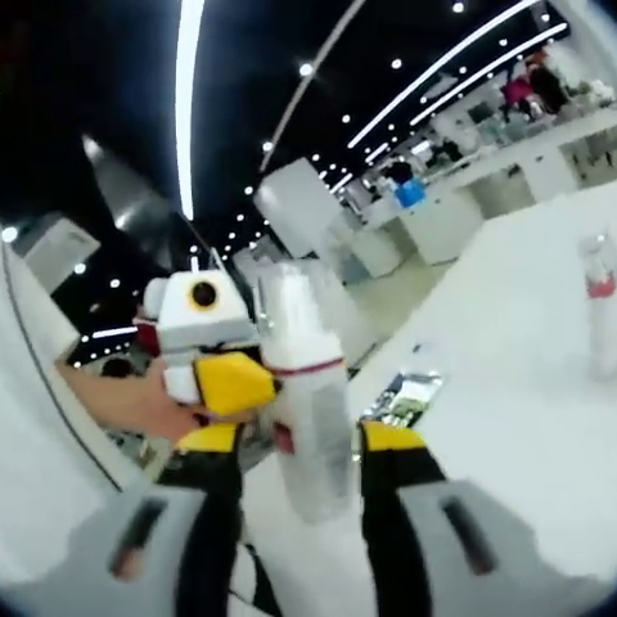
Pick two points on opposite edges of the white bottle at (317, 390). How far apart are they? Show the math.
Physical span ≈ 2.4 cm
Endpoints: (279, 396), (345, 387)
Span in the image = √((345 - 279)² + (396 - 387)²) = 67 px
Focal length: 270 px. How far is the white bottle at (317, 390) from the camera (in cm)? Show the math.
Distance from the camera = focal length × physical span / span in the image = 270 × 2.4 / 67 = 9.7 cm
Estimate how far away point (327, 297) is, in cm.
211.8
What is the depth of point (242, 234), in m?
5.345
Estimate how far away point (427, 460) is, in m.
0.070
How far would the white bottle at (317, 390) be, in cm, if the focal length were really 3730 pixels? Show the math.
Distance from the camera = focal length × physical span / span in the image = 3730 × 2.4 / 67 = 133.6 cm
